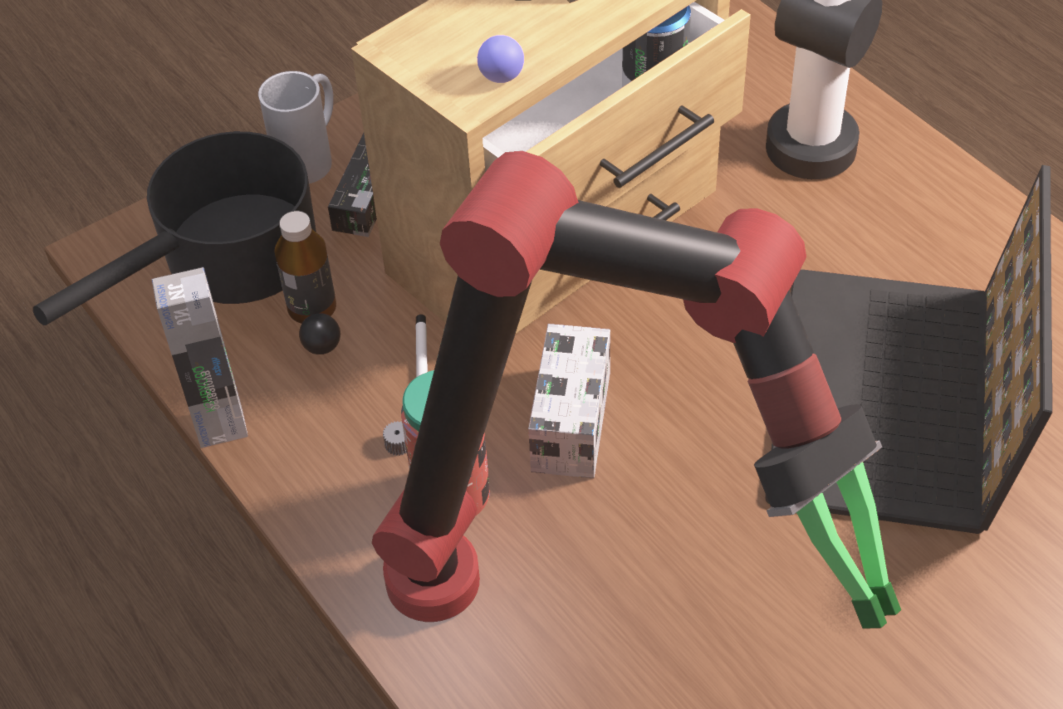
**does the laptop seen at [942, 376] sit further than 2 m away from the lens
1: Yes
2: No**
2

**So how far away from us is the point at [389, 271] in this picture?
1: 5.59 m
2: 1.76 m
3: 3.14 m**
2

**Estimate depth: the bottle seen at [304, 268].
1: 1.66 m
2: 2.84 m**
1

